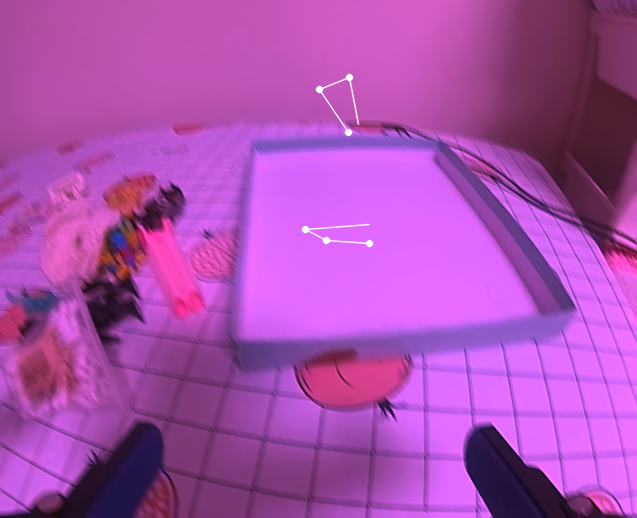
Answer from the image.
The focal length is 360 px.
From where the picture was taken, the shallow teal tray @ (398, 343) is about 8.0 inches away.
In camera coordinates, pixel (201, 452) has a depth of 6.7 inches.
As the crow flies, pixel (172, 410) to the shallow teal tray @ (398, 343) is 5.5 inches.
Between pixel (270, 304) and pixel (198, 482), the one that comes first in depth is pixel (198, 482).
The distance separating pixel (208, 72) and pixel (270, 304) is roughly 18.7 inches.
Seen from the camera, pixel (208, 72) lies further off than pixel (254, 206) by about 7.6 inches.
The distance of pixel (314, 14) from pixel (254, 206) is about 14.0 inches.
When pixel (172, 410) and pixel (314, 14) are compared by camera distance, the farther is pixel (314, 14).
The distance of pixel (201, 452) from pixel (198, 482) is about 0.7 inches.
